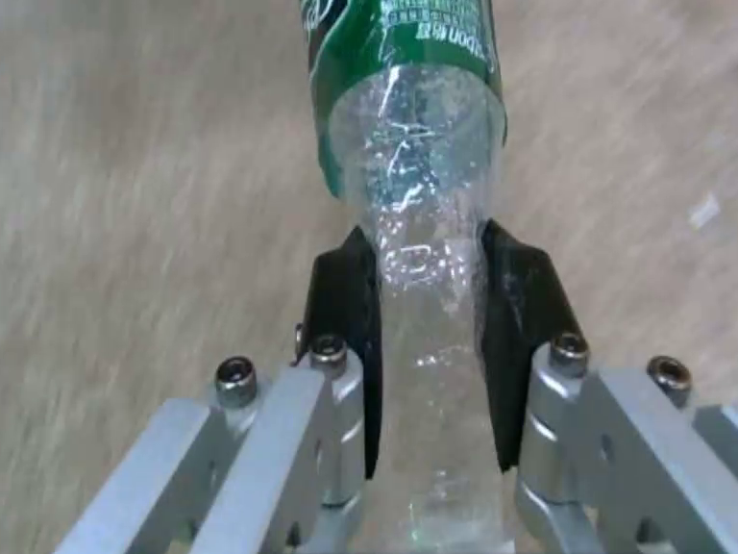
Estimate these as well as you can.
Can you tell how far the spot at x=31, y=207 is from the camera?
around 8.6 in
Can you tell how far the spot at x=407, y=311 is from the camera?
around 4.3 in
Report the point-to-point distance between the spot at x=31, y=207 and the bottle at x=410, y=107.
around 7.8 in
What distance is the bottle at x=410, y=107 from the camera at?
around 4.5 in
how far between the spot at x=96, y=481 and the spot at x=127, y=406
around 0.9 in
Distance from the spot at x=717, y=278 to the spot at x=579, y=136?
around 3.6 in
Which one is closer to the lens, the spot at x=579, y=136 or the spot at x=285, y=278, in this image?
the spot at x=285, y=278
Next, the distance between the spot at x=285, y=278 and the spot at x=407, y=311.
around 4.6 in
